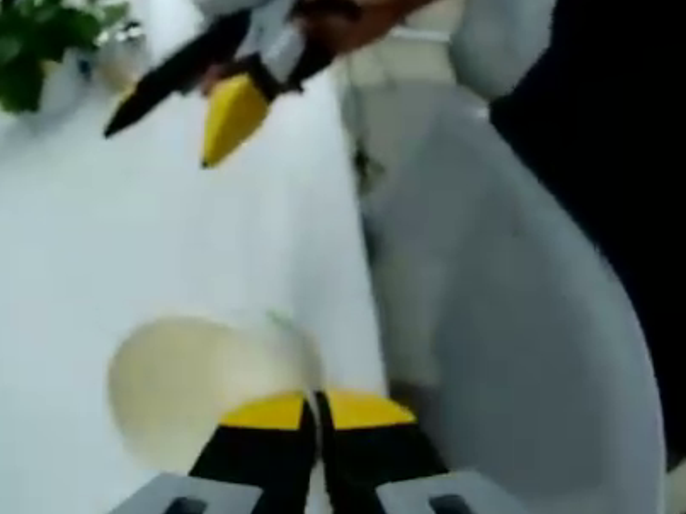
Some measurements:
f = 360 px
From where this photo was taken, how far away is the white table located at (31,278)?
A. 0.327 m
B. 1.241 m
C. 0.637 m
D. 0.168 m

A.

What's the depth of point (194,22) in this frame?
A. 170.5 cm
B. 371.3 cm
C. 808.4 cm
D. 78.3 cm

D.

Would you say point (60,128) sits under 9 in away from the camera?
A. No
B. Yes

A.

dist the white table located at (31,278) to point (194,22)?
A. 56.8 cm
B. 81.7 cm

B.

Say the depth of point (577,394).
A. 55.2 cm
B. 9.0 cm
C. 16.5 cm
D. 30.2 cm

C.

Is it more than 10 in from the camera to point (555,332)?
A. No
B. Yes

A.

